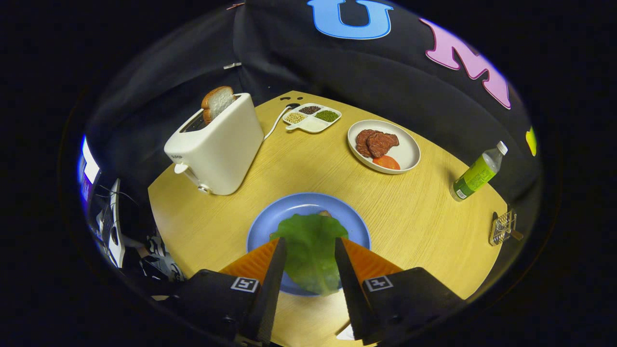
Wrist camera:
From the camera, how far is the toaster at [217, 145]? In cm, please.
The toaster at [217, 145] is at a depth of 23.1 cm.
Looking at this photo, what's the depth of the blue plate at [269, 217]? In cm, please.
The blue plate at [269, 217] lies at roughly 26.9 cm from the camera.
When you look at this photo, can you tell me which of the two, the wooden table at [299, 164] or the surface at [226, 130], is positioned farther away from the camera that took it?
Comparing how far the wooden table at [299, 164] and the surface at [226, 130] are from the camera, the farther is the wooden table at [299, 164].
